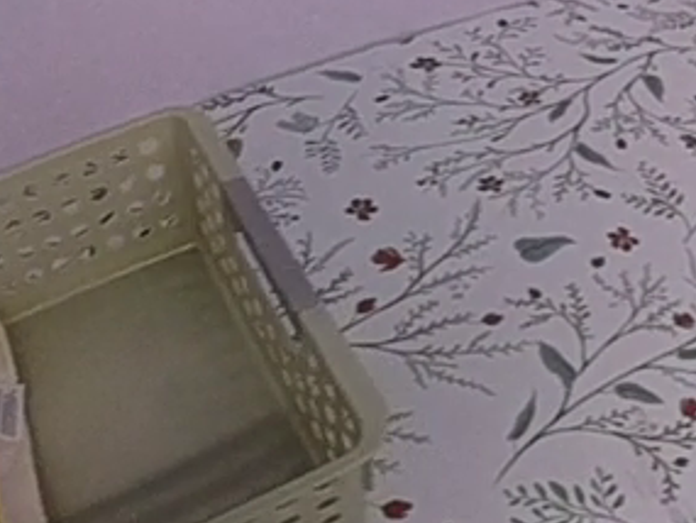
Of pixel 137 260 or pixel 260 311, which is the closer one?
pixel 260 311

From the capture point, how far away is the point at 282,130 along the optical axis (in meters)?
0.505

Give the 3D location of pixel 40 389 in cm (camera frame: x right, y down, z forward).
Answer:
(-14.9, 5.8, 37.9)

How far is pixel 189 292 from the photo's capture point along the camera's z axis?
416 mm

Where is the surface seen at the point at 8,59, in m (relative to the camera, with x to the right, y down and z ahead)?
(-0.196, -0.114, 0.444)

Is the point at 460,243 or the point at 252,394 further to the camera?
the point at 460,243

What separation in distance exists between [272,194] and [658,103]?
257 millimetres

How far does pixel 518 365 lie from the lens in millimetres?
379

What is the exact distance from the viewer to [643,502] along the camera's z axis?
32.6 cm

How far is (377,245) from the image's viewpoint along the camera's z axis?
1.430 ft

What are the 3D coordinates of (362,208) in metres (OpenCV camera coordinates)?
(0.008, -0.028, 0.454)

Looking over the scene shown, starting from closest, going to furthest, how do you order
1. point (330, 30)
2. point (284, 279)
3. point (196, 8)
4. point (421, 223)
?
point (284, 279) < point (421, 223) < point (196, 8) < point (330, 30)

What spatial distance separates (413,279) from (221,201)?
0.112 m

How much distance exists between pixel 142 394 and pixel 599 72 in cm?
36.5

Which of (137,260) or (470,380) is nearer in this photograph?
(470,380)

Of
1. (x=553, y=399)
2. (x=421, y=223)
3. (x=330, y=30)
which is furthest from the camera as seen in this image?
(x=330, y=30)

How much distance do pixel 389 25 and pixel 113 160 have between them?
0.830ft

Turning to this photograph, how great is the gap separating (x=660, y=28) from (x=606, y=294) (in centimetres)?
28.1

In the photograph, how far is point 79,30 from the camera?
0.456 metres

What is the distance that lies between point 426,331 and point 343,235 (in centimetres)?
7.6

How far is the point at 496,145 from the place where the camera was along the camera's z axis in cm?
48.7

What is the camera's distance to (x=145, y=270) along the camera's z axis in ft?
1.401

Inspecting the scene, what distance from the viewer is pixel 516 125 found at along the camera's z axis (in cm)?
50.0
